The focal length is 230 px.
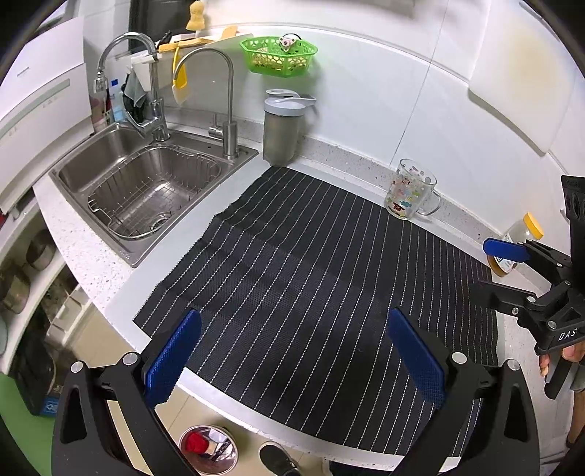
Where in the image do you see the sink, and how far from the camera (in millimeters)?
(146, 182), 550 millimeters

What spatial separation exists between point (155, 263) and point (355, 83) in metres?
0.507

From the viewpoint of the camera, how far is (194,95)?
522mm

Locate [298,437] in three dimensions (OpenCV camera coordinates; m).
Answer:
(0.004, 0.223, 0.195)

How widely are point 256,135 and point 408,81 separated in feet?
1.318

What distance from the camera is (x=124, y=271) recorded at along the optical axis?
0.284 meters

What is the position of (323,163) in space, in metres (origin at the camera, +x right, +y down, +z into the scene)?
(0.072, -0.209, 0.531)

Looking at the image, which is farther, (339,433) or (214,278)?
(214,278)

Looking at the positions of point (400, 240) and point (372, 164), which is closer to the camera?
point (400, 240)

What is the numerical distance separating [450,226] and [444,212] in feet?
0.151

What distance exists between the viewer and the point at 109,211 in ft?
1.495

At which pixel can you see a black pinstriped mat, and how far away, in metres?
(311, 278), 0.330 metres

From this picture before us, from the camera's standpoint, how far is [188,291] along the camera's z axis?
288 millimetres

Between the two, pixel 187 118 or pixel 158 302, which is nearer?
pixel 158 302

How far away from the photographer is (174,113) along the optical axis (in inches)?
23.20

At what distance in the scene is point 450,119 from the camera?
32.1cm

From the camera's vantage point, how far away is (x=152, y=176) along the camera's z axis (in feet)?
1.823

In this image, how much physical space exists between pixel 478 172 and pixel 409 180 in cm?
20.2

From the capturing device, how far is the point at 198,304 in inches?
10.93
